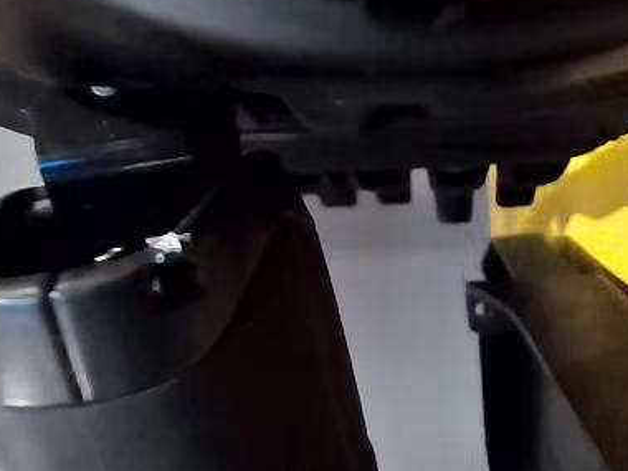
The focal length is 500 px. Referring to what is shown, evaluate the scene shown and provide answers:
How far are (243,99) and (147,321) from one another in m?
0.033

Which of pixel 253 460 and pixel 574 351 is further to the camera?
pixel 574 351

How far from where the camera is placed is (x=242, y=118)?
0.073m

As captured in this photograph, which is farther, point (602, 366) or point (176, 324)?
point (602, 366)

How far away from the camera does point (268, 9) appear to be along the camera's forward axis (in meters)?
0.058

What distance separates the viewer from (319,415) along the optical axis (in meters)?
0.075

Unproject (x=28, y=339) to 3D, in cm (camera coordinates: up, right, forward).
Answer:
(-1.1, -3.0, 5.7)

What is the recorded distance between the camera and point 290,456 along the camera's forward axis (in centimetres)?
6.8

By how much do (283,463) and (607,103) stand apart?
0.210 ft

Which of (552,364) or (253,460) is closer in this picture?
(253,460)

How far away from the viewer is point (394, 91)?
63 mm

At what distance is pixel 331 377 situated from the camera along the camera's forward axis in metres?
0.081

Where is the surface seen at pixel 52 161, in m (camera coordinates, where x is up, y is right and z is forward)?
(0.009, -0.033, 0.068)

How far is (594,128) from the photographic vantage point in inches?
2.66

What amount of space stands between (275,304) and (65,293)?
0.023 m

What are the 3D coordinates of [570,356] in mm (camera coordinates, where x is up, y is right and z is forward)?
(-25, 52, 96)

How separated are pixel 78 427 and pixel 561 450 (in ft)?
0.304

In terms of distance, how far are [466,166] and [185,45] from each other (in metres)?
0.051

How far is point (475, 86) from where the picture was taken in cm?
5.9

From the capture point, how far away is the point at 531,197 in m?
0.128

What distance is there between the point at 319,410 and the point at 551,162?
0.188 ft
